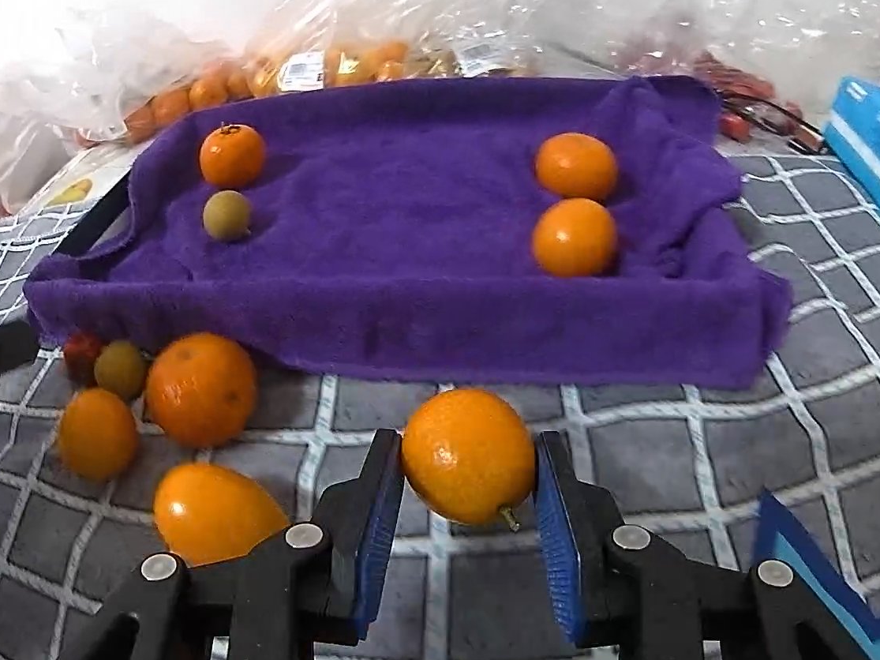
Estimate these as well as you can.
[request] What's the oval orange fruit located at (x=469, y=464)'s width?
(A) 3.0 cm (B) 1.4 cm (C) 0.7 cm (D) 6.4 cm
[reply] A
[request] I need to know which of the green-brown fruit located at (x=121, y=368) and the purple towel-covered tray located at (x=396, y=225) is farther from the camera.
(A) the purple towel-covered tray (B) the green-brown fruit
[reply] A
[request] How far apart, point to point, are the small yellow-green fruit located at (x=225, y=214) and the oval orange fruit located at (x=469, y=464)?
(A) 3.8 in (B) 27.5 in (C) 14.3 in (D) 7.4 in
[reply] D
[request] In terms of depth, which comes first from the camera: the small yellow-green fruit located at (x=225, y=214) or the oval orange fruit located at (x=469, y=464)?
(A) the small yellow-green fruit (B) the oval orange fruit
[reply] B
